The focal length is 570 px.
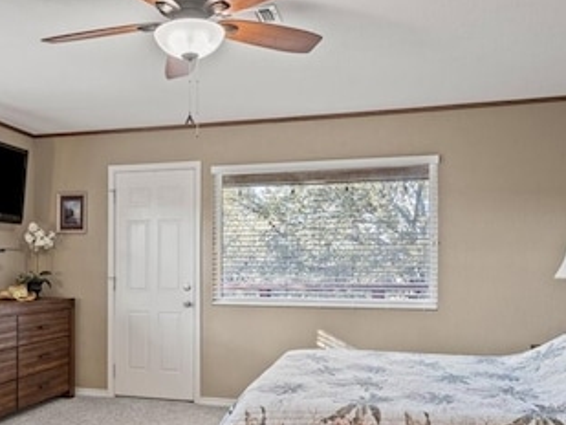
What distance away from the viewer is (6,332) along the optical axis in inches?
158

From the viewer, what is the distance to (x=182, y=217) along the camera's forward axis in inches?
194

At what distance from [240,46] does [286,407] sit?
6.56 ft

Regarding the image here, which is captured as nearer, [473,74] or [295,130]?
[473,74]

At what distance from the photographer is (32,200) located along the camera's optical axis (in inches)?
201

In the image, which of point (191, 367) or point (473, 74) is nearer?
point (473, 74)

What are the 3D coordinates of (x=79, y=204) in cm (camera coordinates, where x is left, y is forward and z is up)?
(187, 511, 7)

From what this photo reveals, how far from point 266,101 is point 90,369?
2817mm

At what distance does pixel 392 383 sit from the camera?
2.62 m

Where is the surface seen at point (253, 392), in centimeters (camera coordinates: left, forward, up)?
(13, 241, -78)

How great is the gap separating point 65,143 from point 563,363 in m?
4.32

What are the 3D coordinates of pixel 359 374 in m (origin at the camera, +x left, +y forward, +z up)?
(-0.37, 2.80, -0.80)

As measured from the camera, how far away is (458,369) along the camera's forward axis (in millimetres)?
3059

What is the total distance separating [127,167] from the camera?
16.5ft

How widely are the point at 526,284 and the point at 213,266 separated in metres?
2.40

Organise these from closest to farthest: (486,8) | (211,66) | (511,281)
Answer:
(486,8)
(211,66)
(511,281)

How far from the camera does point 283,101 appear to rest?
4.36 m

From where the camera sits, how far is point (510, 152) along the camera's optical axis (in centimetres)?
449

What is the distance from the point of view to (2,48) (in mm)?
3138

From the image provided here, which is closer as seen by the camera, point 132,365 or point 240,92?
point 240,92

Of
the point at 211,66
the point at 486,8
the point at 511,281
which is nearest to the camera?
the point at 486,8

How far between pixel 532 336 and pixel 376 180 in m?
1.60

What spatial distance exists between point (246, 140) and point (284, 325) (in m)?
1.58
